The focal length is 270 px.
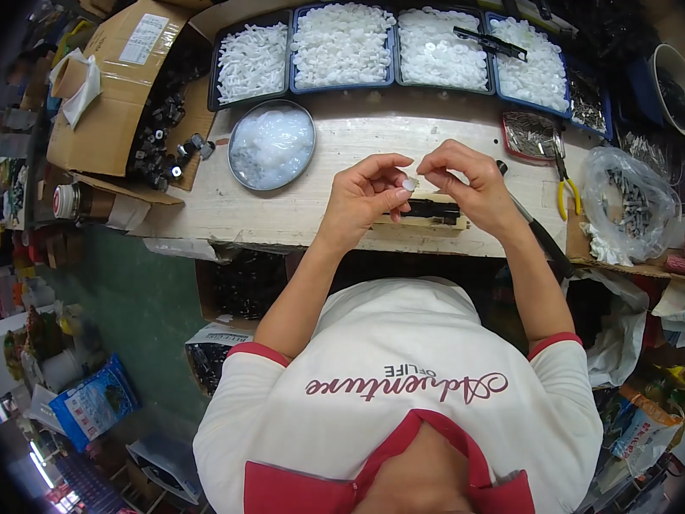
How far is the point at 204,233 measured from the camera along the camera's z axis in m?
0.410

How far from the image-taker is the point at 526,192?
12.91 inches

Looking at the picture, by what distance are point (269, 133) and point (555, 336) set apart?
48.3cm

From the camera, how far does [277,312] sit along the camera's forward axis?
0.316 metres

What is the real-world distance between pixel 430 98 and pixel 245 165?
0.304 meters

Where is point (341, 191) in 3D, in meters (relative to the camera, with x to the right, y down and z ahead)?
(-0.002, -0.064, 0.252)

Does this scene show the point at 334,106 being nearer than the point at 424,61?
No

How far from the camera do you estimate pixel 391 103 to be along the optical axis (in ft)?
1.128

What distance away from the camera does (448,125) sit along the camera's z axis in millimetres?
335

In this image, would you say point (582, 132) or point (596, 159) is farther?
point (582, 132)

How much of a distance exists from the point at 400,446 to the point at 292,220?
325 millimetres

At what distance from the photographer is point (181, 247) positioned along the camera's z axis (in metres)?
0.421

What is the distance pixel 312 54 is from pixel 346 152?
0.159 m

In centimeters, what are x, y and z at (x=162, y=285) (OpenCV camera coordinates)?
(-101.1, 16.5, 122.8)

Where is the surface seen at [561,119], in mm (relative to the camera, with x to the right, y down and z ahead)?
(377, -237, 292)

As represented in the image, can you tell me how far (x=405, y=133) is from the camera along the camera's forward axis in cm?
34.8

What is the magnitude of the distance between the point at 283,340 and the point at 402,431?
7.74 inches

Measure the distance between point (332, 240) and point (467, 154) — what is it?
0.156 metres

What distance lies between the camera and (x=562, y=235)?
0.324 metres

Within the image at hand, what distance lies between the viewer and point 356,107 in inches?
13.95
